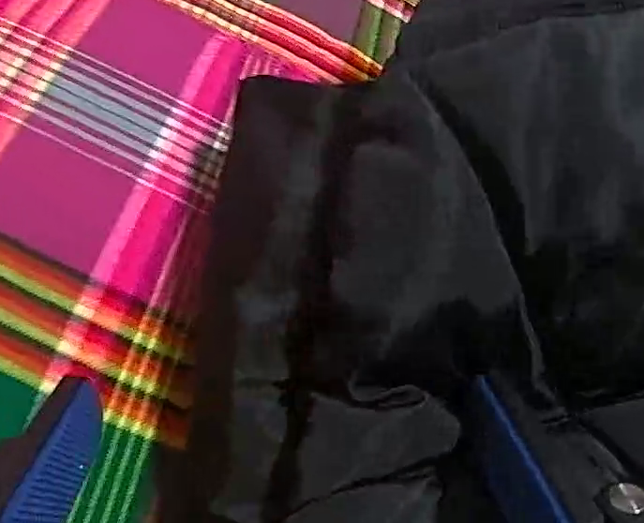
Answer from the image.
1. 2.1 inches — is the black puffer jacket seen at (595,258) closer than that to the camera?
nope
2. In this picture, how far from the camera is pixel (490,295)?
4.2 inches
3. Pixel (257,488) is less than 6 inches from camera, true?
yep
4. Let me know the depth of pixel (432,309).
4.1 inches
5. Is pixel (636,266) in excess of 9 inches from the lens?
nope
